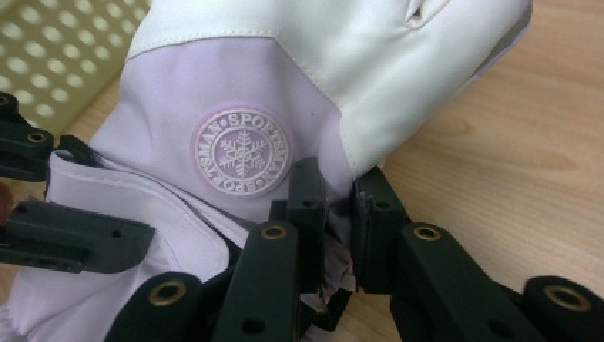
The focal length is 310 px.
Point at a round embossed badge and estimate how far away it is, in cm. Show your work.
Position in the image: (242, 148)
Opposite edges: (197, 151), (288, 151)
Span in the image = 288 - 197 = 91 px
Real span ≈ 2.5 cm
Distance = focal length · real span / span in the image = 310 · 2.5 / 91 = 8.5 cm
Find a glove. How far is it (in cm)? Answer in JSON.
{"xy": [269, 83], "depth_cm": 8.0}
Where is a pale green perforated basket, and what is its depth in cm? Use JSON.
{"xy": [66, 37], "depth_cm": 21.7}
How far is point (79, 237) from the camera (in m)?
0.083
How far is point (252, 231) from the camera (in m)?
0.071
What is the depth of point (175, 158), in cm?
8.7
